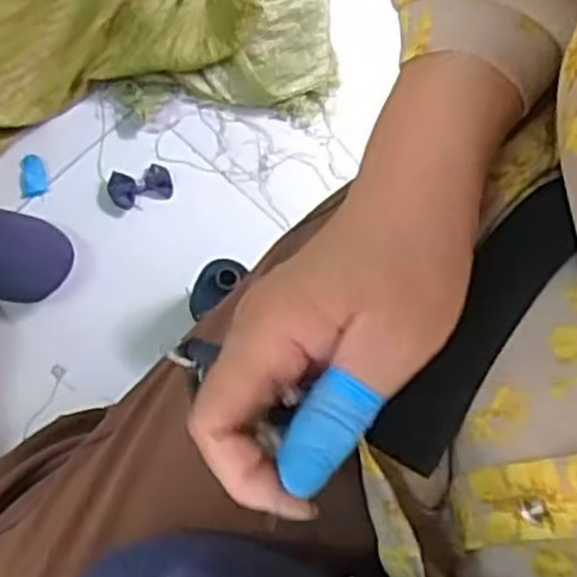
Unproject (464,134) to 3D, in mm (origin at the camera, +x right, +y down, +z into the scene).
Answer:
(60, -54, 293)

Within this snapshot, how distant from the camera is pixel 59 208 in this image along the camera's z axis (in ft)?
2.878

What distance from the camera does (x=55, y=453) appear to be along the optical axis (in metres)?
0.402

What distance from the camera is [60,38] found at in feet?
2.906

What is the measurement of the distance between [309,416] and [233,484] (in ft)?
0.110

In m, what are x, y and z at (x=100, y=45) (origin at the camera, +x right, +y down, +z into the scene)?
(-0.219, -0.282, 0.907)

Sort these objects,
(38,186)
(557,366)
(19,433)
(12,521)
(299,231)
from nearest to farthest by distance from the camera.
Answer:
(557,366) < (12,521) < (299,231) < (19,433) < (38,186)

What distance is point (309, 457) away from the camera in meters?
0.263

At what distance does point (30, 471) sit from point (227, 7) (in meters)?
0.663

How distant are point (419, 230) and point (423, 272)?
0.015 metres

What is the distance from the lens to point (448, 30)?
1.014ft

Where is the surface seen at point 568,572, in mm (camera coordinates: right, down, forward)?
(101, 105, 310)

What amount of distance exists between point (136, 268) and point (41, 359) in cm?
14.6

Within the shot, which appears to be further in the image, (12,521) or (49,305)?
(49,305)

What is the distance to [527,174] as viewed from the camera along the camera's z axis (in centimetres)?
34.2

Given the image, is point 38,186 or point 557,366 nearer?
point 557,366

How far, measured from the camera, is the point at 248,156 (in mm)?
938

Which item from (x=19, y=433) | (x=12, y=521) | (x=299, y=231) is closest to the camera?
(x=12, y=521)

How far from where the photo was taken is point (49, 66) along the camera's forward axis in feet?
2.920

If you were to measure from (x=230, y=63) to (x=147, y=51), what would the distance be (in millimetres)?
99

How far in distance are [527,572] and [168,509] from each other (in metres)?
0.142

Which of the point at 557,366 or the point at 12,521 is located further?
the point at 12,521

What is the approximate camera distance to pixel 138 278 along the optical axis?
86.9cm
